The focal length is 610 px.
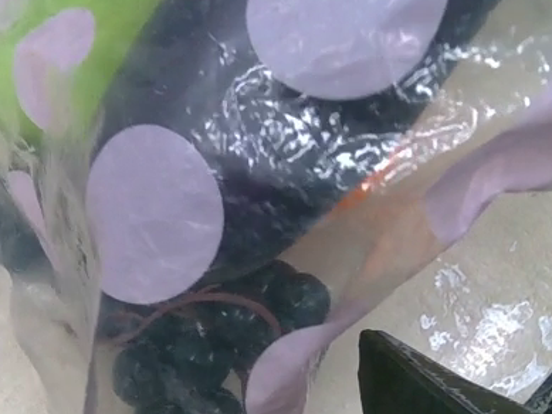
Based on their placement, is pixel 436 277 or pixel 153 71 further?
pixel 436 277

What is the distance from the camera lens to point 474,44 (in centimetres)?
8.9

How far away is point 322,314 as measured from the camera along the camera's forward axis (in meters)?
0.103

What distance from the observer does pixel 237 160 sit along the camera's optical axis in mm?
90

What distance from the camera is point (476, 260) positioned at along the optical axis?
10.08 inches

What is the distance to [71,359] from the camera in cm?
21.1

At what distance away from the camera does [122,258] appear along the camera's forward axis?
97 millimetres

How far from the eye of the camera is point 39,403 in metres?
0.212

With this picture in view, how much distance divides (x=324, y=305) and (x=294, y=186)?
24 mm

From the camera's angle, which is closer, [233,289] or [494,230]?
[233,289]

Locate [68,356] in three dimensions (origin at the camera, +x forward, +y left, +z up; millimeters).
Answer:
(211, 75, -54)

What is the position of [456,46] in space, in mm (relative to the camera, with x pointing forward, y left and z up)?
(88, -24, 22)

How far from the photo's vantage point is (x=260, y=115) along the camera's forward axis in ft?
0.295

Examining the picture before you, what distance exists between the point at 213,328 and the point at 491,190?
49mm

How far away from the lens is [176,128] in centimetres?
9.2

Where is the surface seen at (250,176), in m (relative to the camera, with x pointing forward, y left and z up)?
(0.090, 0.004, 0.004)

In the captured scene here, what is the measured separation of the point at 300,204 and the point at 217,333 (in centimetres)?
2.8

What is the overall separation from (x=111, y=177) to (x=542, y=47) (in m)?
0.065

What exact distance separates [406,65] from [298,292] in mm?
38

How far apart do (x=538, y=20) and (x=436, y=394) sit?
0.191ft

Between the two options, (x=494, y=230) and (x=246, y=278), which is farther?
(x=494, y=230)
